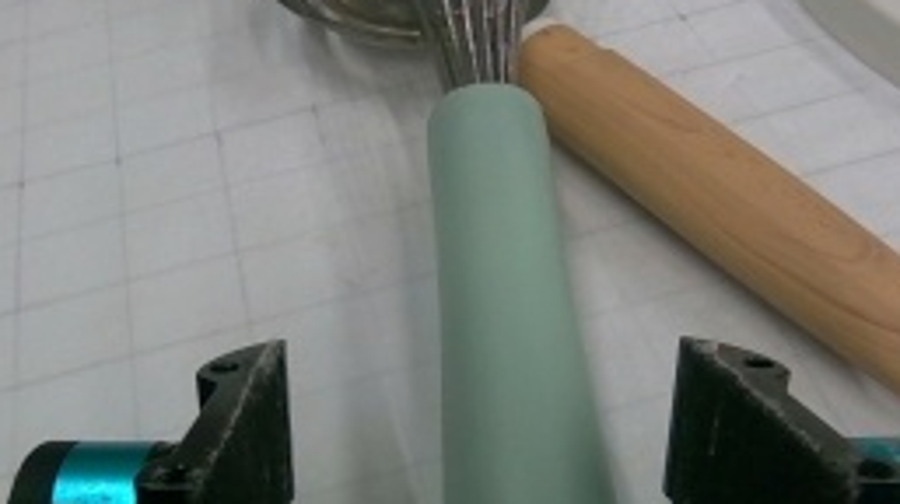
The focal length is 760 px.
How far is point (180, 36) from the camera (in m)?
0.205
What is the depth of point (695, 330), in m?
0.140
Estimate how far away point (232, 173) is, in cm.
17.5
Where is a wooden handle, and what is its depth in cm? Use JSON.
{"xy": [730, 201], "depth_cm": 13.4}
